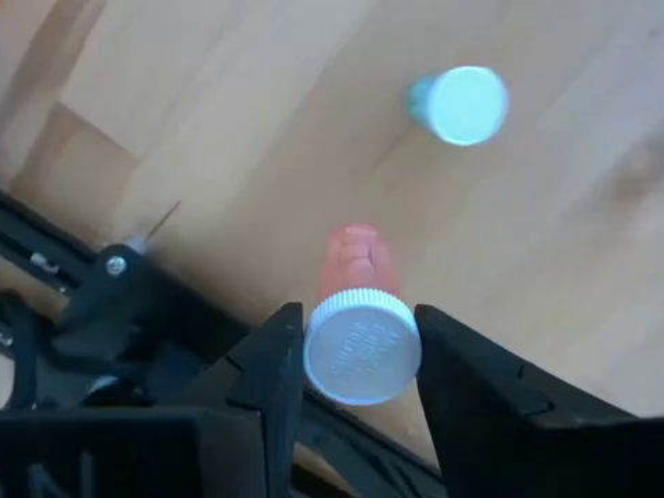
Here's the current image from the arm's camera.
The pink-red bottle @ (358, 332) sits 9.4cm from the camera.
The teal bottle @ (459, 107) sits 15.7cm from the camera.
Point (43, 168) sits 22.2cm from the camera.
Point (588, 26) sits 20.6cm from the camera.
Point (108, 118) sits 21.4cm from the camera.
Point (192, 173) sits 22.5cm from the camera.
